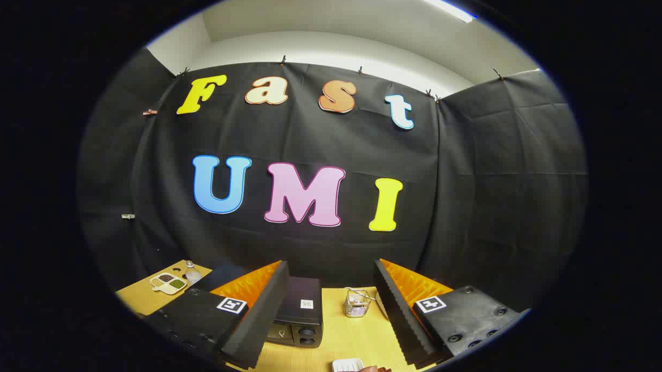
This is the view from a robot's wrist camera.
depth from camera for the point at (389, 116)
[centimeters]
Approximately 92.2 centimeters.
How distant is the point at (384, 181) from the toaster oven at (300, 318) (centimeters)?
Best guess: 76.9 centimeters.
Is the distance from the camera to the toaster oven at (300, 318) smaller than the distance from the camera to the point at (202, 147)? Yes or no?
yes
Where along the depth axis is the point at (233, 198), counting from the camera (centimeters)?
It's 73.9 centimeters away.
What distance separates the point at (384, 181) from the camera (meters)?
It's 0.864 meters away.
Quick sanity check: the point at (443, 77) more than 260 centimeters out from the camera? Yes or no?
no
